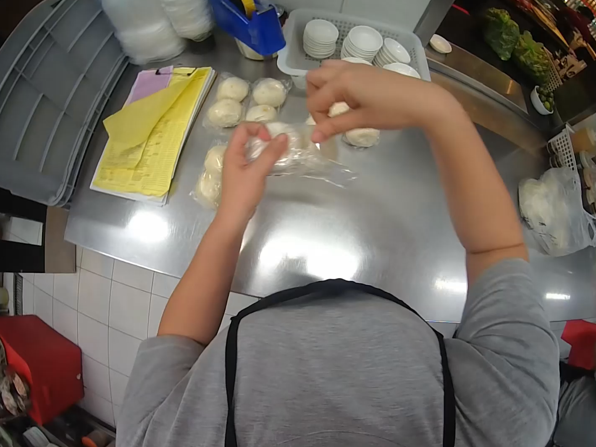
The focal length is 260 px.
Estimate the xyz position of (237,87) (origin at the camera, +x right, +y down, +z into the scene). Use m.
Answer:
(-0.120, -0.273, 0.458)

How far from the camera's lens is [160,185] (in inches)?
17.63

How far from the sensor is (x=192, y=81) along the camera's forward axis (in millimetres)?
492

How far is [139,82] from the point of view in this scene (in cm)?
48.2

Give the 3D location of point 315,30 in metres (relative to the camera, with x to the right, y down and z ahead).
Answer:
(0.040, -0.425, 0.450)

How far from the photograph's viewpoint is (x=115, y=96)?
19.99 inches

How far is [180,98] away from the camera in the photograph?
489mm

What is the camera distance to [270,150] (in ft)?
0.908

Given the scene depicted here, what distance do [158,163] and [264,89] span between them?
0.257m

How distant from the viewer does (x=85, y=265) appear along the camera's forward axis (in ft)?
4.073

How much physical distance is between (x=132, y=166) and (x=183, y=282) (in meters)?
0.324

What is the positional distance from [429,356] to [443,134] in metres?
0.181

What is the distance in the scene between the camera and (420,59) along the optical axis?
1.470ft

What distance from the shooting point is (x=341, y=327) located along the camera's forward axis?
0.710 ft

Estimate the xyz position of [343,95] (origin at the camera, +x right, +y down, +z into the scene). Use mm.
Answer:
(38, -107, 196)
